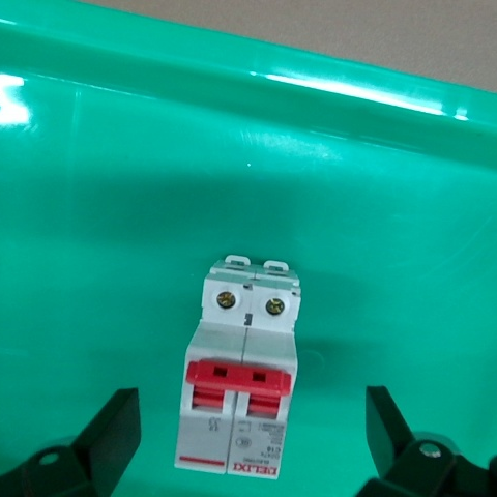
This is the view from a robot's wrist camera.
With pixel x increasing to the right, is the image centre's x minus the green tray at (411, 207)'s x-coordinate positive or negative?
negative
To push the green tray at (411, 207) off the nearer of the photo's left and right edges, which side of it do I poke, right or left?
left
